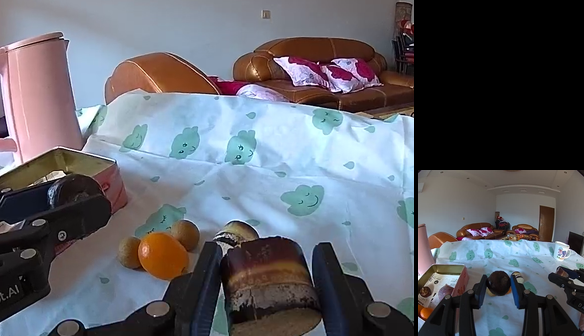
Looking at this photo, what's the depth of the spot at pixel <108, 223>?
Options: 43.3 centimetres | 61.8 centimetres | 88.1 centimetres | 30.4 centimetres
30.4 centimetres

Please give distance of the cloud-patterned tablecloth at pixel <360, 188> from the spot at pixel <329, 184>.
Options: 3.7 centimetres | 28.5 centimetres | 7.4 centimetres | 14.5 centimetres
3.7 centimetres

What's the depth of the tin at pixel <112, 185> in this frame?
Options: 17.5 centimetres | 31.6 centimetres
31.6 centimetres

Which one is deeper in the image, the spot at pixel <329, 184> or the spot at pixel <393, 296>?
Options: the spot at pixel <329, 184> | the spot at pixel <393, 296>
the spot at pixel <329, 184>

